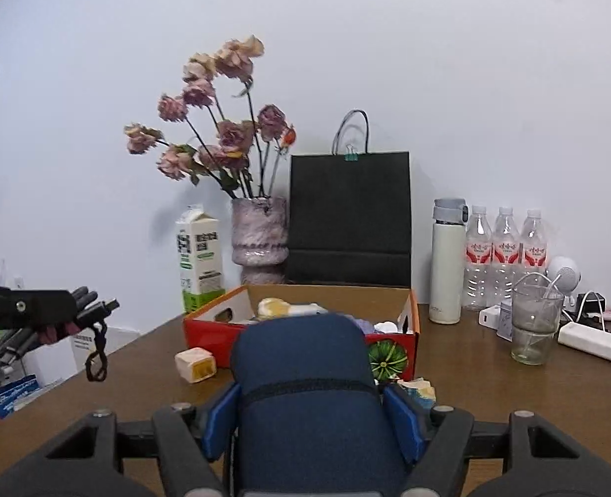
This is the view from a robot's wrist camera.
i need the depth for the dark blue case at (307, 392)
Answer in centimetres.
Answer: around 11 cm
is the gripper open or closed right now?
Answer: i can't tell for sure from this view whether it's open or closed.
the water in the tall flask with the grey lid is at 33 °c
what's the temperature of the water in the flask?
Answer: 33 °c
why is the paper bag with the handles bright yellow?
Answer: it isn't yellow, the bag is black.
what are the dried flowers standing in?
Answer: a marbled vase
Camera-to-white flask at (449, 263) range? Answer in centimetres.
Answer: around 64 cm
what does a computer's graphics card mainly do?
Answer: renders images for the display
